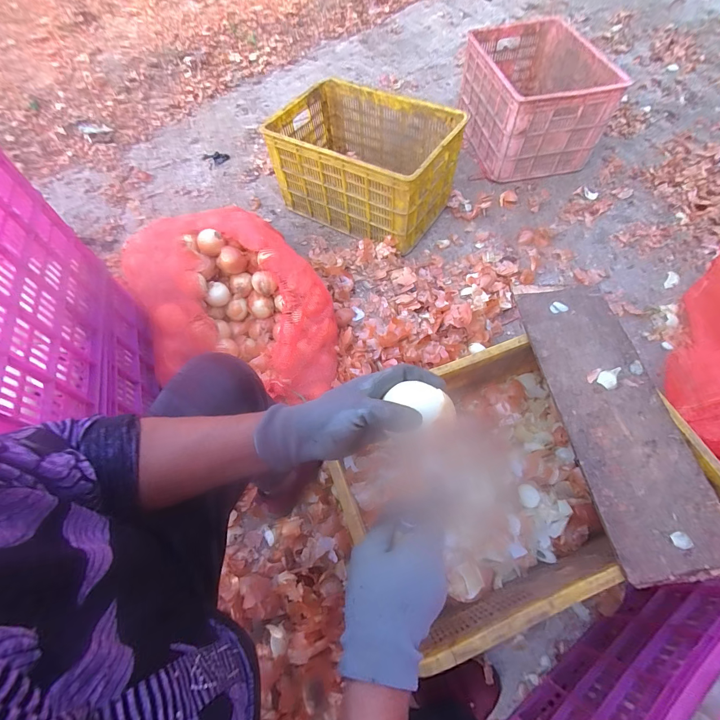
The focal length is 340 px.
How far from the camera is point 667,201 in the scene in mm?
1136

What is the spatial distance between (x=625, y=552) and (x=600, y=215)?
1.095m

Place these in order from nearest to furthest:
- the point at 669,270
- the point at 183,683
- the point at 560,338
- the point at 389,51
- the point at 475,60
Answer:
1. the point at 183,683
2. the point at 560,338
3. the point at 669,270
4. the point at 475,60
5. the point at 389,51

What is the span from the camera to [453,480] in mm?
634

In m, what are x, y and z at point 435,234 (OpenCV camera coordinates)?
(0.251, -0.418, 1.136)

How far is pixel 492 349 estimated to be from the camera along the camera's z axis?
0.604 metres

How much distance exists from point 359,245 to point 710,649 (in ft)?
3.538

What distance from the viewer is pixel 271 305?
924mm

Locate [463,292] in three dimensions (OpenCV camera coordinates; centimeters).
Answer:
(30.7, -20.2, 101.2)

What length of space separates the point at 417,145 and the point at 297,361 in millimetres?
836

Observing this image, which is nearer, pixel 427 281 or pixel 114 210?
pixel 427 281

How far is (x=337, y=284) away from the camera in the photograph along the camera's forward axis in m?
1.055

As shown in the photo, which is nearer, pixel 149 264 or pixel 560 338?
pixel 560 338

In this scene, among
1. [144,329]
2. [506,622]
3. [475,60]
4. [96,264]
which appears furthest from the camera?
[475,60]

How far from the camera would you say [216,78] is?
1685 mm

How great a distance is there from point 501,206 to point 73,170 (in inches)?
66.17

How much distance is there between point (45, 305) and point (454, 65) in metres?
1.958

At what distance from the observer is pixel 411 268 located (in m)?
1.037

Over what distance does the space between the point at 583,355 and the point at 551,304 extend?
0.111 meters

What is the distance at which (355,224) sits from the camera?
111.8 cm

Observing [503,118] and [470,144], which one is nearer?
[503,118]

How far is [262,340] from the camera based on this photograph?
901mm

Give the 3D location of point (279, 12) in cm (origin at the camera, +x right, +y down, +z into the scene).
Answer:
(-45.1, -195.1, 191.4)
